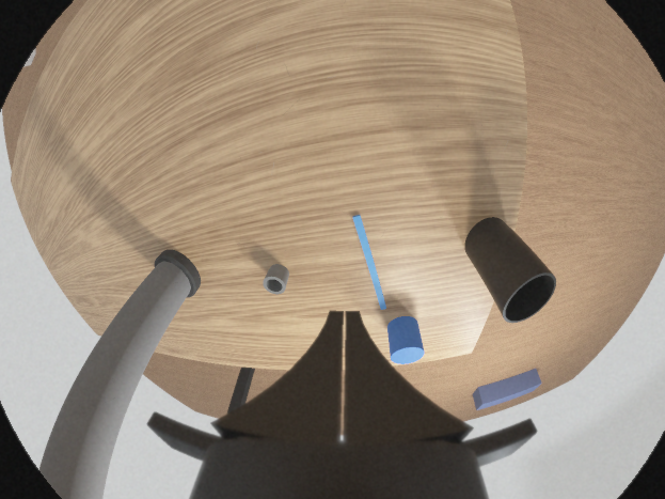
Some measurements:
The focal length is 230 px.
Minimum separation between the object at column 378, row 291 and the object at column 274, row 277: 10.5 centimeters
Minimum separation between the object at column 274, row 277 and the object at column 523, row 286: 23.7 centimeters
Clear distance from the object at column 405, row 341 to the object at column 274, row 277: 17.7 centimeters
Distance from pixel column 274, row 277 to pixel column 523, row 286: 30.8 centimeters
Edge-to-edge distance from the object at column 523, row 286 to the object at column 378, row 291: 12.3 centimeters
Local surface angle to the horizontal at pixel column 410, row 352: 2 degrees
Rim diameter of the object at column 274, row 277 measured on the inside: 2.2 centimeters
